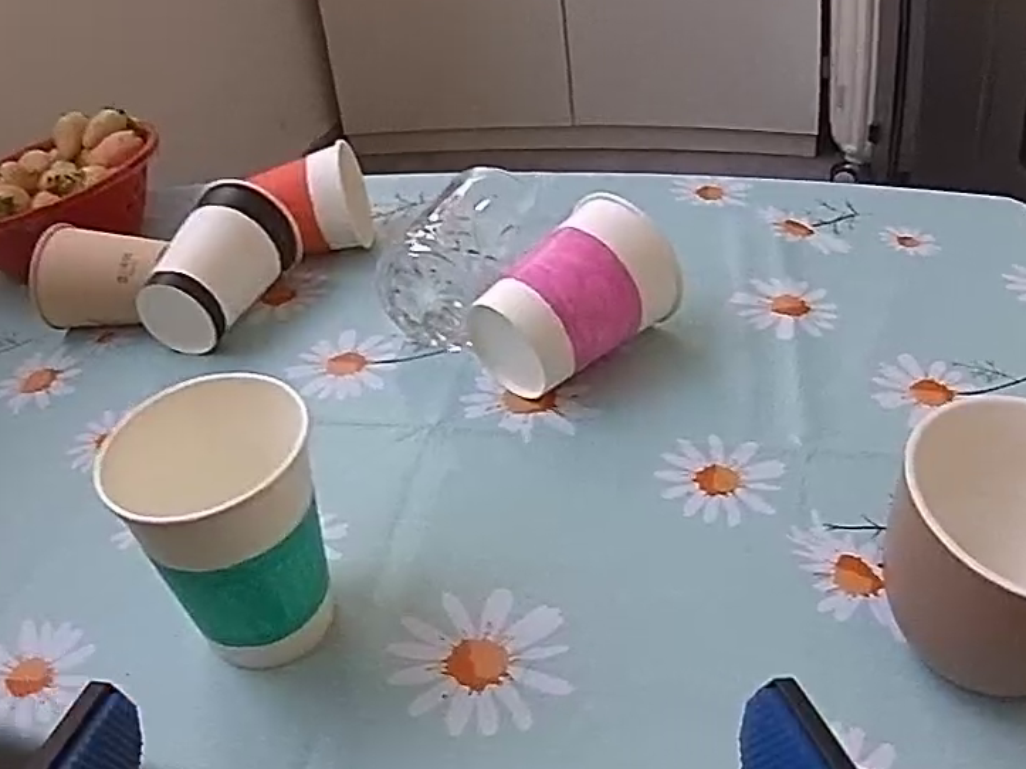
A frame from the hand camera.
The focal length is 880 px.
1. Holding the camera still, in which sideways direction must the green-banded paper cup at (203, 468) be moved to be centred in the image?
right
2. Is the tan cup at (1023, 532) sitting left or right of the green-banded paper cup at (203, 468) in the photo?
right
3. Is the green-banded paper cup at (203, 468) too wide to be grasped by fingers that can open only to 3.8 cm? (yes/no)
Yes
